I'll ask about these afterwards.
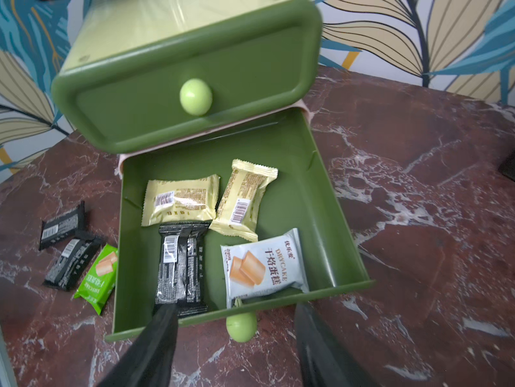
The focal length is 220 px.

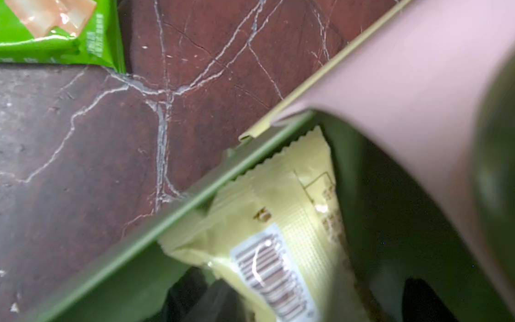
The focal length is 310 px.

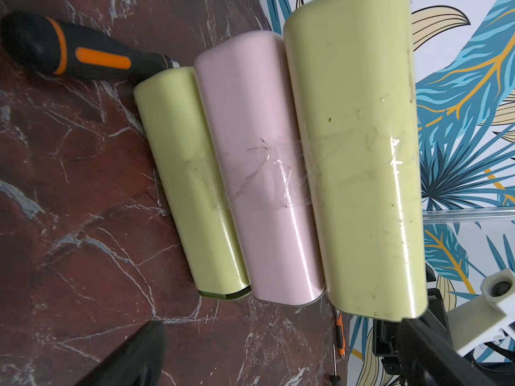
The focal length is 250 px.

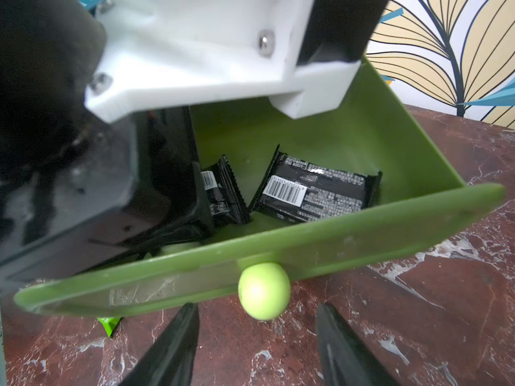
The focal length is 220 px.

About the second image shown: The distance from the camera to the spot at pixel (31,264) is 0.17 m.
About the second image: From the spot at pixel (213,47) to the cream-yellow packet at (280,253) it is 0.13 m.
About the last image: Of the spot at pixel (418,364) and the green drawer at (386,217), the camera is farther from the spot at pixel (418,364).
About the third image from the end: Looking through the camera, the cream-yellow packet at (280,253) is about 0.09 m away.
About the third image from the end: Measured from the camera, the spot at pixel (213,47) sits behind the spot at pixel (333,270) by 0.09 m.
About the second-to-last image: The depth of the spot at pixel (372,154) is 0.14 m.
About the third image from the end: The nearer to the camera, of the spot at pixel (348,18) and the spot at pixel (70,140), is the spot at pixel (70,140).
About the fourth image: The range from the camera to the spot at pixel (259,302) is 0.08 m.
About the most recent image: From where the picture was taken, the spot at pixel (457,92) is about 0.39 m away.
